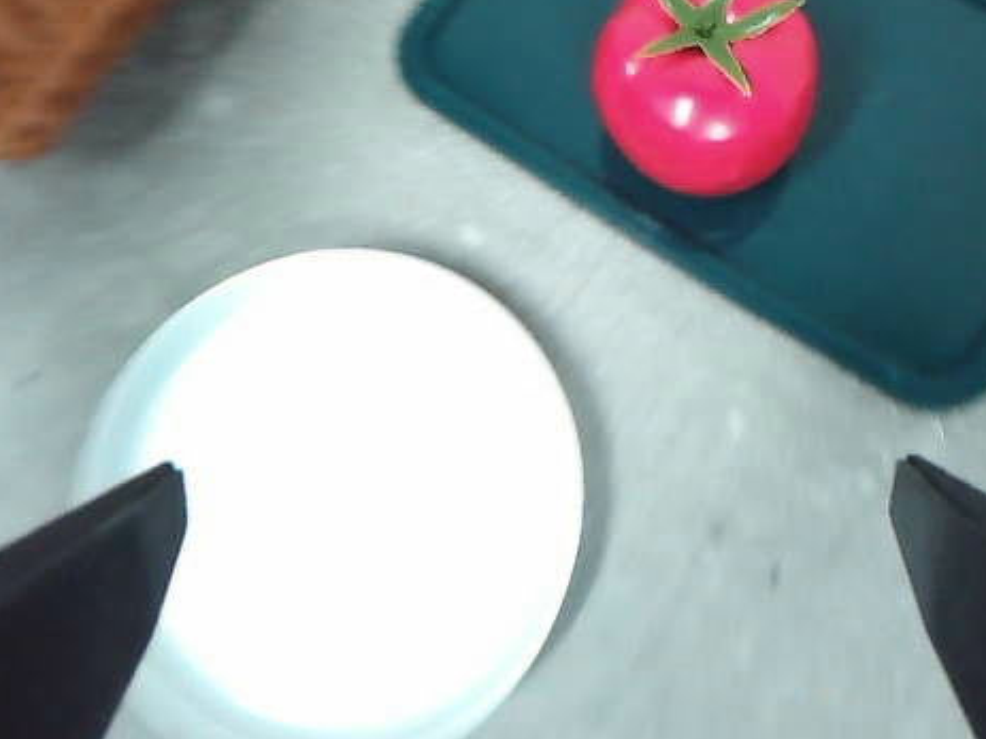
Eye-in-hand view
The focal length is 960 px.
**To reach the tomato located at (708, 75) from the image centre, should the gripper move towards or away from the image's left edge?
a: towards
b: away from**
b: away from

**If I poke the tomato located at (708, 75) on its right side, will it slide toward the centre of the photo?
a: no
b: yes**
b: yes

